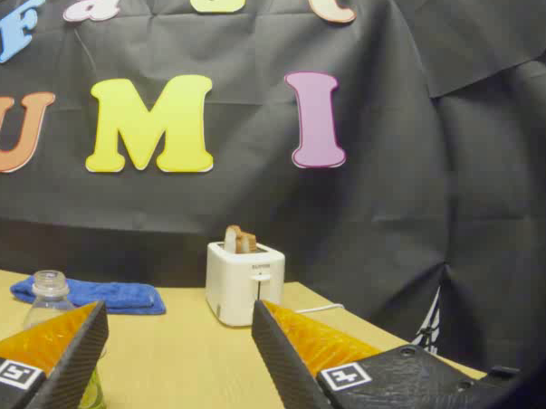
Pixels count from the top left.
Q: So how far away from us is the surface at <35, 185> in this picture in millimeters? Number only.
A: 619
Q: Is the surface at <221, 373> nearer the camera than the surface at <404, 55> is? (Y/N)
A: Y.
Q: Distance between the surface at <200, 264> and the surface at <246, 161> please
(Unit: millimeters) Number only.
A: 323
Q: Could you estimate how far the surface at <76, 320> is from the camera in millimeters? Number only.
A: 107
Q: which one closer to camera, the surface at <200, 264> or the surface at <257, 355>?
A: surface at <257, 355>
